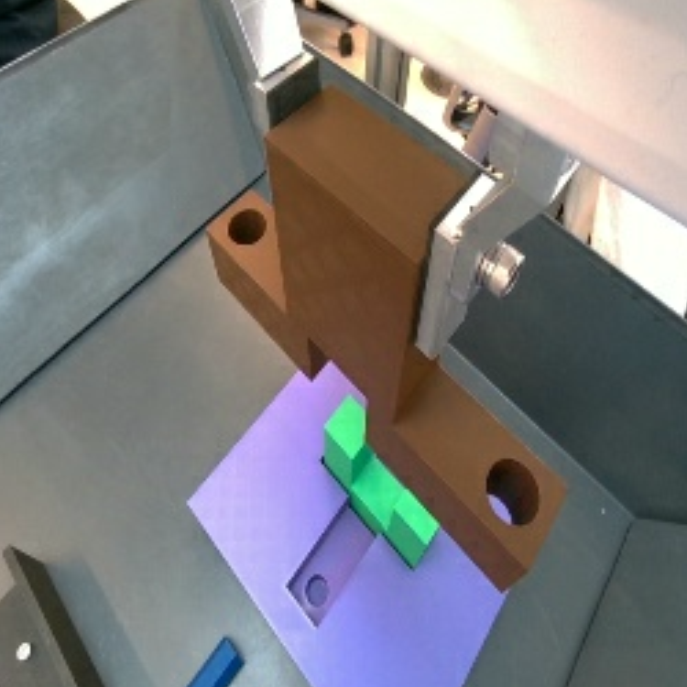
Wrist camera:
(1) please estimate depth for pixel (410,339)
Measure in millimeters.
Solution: 134mm
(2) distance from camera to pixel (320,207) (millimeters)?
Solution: 130mm
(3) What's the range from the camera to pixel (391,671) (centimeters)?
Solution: 31.3cm
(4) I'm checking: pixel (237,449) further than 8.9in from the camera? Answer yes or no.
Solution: yes
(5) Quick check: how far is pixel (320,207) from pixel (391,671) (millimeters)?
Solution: 284mm
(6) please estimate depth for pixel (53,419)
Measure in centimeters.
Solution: 44.4cm
